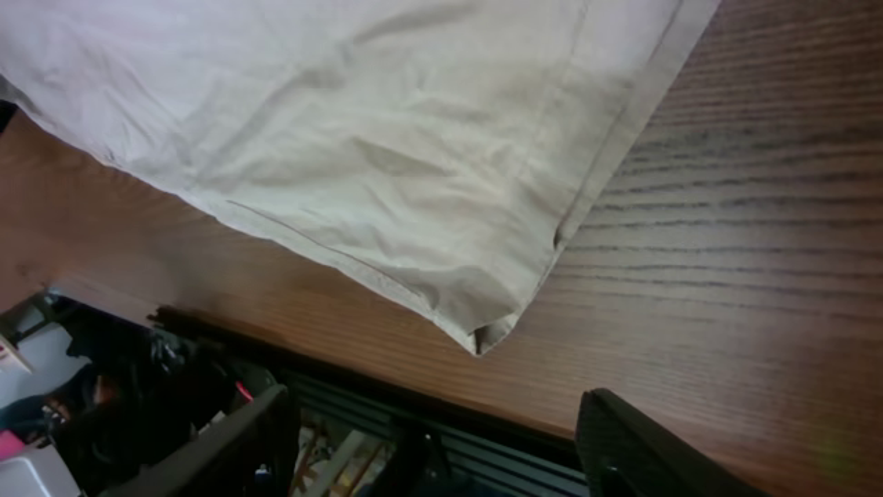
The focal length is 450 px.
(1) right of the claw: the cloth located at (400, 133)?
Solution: nope
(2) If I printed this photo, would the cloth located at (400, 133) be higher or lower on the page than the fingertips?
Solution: higher
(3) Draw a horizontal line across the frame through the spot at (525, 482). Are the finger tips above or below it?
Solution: above
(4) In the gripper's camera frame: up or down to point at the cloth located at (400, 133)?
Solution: up
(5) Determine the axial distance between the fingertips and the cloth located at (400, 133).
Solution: 0.154 meters
